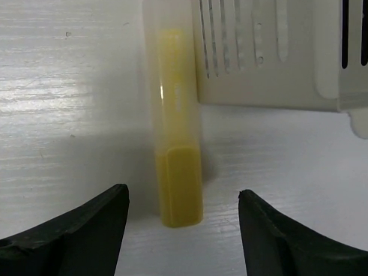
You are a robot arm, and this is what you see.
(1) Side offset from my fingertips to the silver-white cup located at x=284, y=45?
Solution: Best guess: 3 cm to the right.
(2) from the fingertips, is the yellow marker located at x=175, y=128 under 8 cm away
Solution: yes
